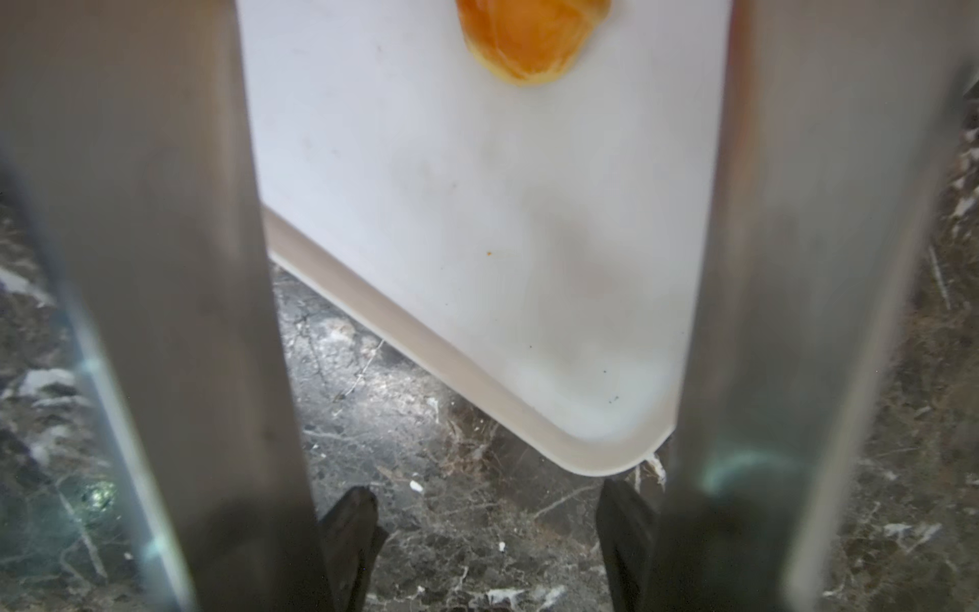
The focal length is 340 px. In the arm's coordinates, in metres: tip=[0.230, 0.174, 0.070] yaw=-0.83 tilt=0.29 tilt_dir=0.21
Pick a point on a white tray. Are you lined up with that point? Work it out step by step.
White tray: pixel (494, 215)
Spot straight below the gripper: (470, 397)
Gap right in the image: about 0.009 m
Gap up in the image: about 0.073 m
Image right, in the arm's axes = (cos(yaw), sin(yaw)) = (cos(-0.83), sin(-0.83)) = (0.675, -0.738)
Image up, in the arm's axes = (-sin(yaw), cos(yaw)) = (0.738, 0.675)
Move = gap right * image right + gap up * image up = 0.009 * (0.675, -0.738) + 0.073 * (0.738, 0.675) = (0.060, 0.043) m
Target = tip + move = (0.230, 0.174) + (0.060, 0.043) = (0.290, 0.217) m
Length of the move = sqrt(0.060^2 + 0.043^2) = 0.074 m
Lined up (within 0.02 m)? 0.074 >= 0.02, so no
